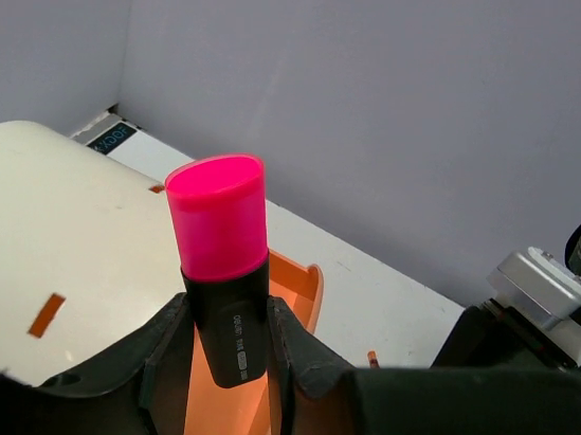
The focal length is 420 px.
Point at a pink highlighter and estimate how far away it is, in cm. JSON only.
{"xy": [216, 193], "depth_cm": 11.2}
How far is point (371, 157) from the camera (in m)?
0.630
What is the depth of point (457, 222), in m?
0.646
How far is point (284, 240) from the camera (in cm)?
63.7
